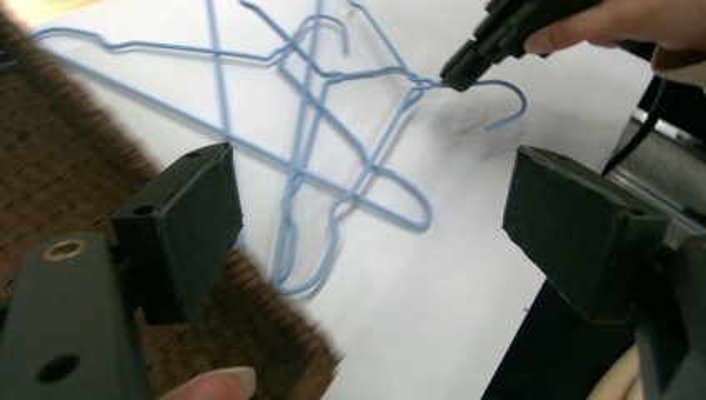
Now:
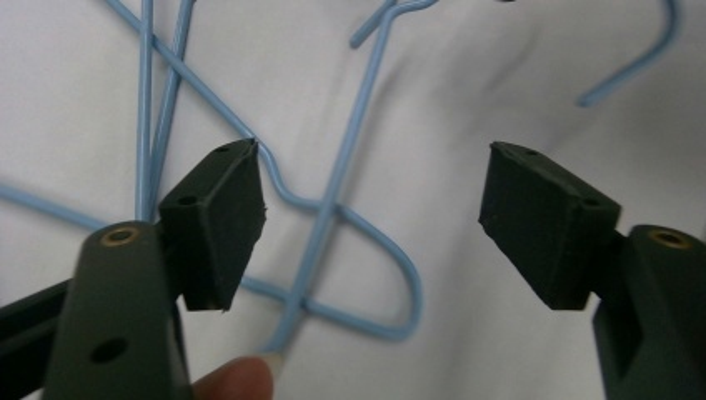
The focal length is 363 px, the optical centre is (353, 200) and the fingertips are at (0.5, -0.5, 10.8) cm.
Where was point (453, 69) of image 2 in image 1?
[441, 117]
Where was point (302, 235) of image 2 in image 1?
[356, 171]
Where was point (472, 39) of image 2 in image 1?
[452, 106]
